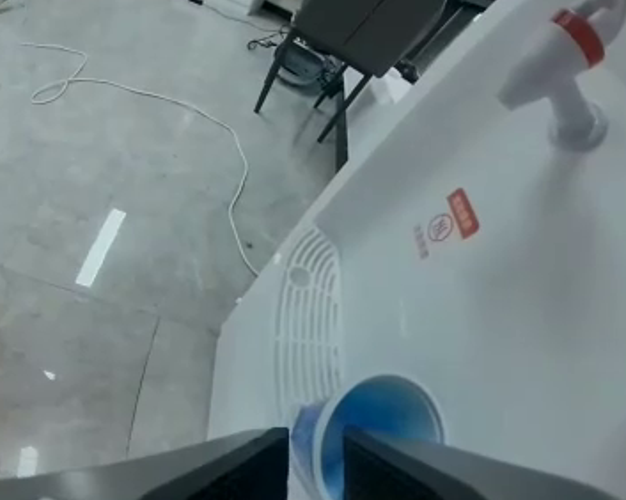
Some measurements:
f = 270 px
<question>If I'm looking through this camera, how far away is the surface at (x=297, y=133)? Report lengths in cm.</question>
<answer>Approx. 123 centimeters</answer>
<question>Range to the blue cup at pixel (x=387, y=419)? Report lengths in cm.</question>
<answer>Approx. 12 centimeters</answer>
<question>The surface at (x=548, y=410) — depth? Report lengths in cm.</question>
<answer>Approx. 7 centimeters</answer>
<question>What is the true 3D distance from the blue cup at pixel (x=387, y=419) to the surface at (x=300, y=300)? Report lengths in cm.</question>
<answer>Approx. 12 centimeters</answer>
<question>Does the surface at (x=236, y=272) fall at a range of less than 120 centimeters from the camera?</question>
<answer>Yes</answer>
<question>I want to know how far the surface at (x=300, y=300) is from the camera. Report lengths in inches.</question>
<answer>Approx. 9 inches</answer>
